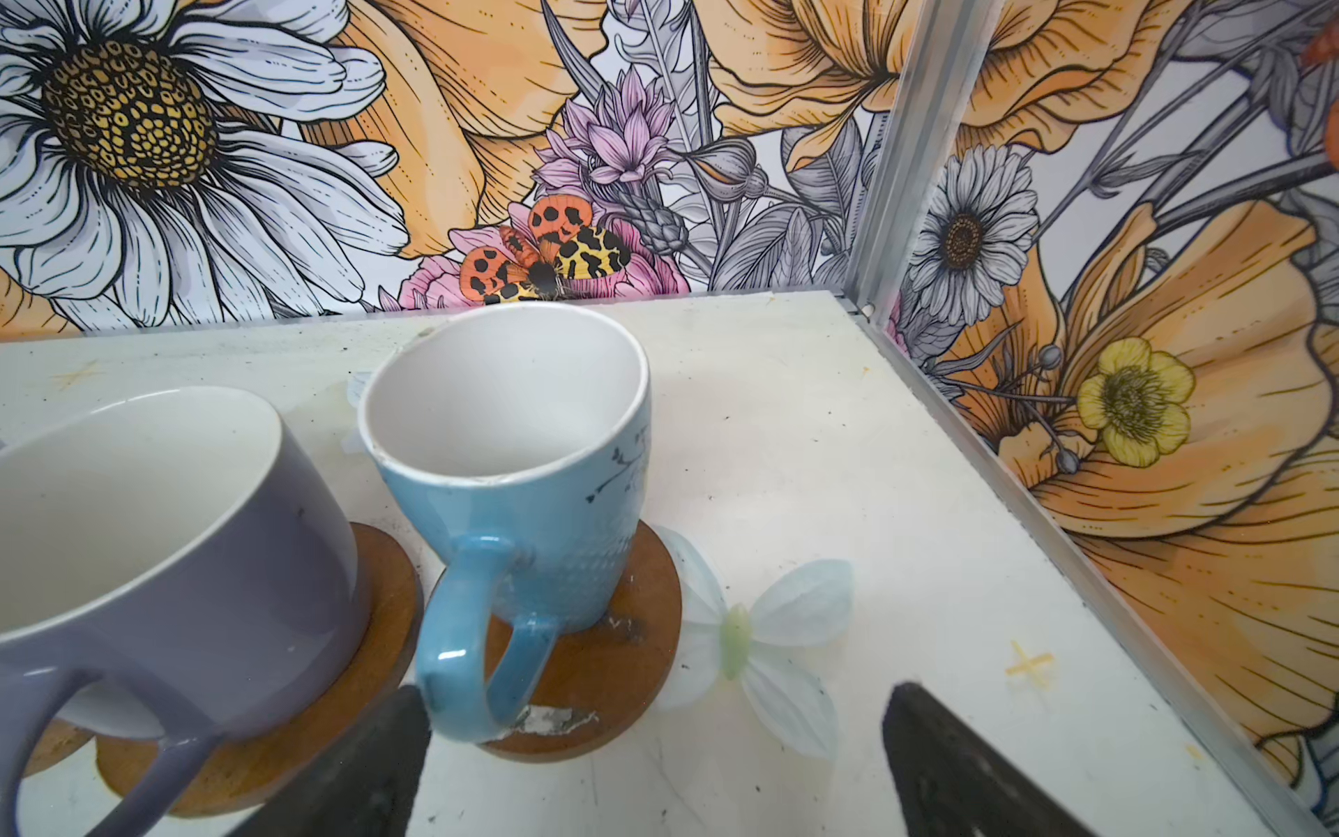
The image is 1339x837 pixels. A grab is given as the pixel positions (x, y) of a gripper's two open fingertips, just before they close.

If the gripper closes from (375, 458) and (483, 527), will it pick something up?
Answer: No

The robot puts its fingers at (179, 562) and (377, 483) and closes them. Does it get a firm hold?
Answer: No

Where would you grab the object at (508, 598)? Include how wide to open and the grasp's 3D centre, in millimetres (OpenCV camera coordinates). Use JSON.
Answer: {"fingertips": [[377, 516], [666, 442]], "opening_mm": 90, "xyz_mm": [-39, 10, 148]}

